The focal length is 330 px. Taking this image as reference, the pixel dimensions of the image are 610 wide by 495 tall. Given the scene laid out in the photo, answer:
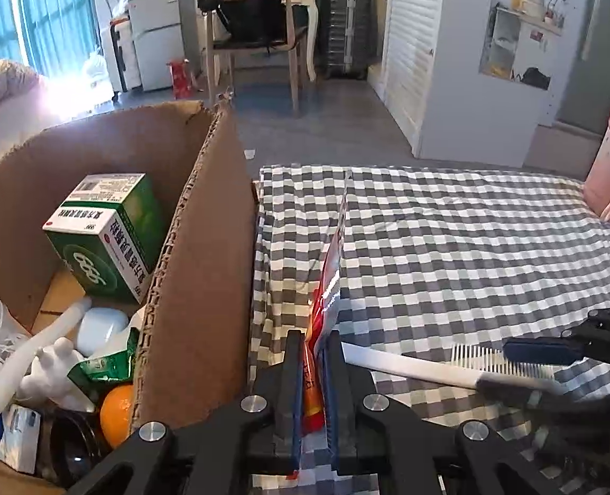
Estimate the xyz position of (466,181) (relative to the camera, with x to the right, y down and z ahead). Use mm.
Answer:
(175, -73, 319)

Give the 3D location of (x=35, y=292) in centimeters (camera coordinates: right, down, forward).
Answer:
(-27.8, 4.3, 24.7)

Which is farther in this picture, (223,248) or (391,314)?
(391,314)

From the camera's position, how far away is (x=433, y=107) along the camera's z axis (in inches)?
45.02

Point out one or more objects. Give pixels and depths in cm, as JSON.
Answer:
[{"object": "chair", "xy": [293, 78], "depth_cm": 142.4}, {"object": "cardboard box", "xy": [196, 235], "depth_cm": 13.7}, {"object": "green medicine box", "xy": [109, 235], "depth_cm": 20.9}]

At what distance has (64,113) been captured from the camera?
6.526 ft

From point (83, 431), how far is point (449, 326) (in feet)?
0.828

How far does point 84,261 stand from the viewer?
0.732ft

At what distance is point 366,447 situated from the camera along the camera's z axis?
6.4 cm

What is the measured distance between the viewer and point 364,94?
6.147 feet

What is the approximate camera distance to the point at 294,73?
140.4 centimetres

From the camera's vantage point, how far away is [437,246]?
256 mm

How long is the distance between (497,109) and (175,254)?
143.9 centimetres

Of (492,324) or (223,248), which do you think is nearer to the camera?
(223,248)

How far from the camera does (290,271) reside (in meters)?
0.235

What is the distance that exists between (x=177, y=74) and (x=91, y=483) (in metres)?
2.292

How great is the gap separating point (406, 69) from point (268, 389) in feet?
5.315

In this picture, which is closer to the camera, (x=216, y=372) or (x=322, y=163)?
(x=216, y=372)
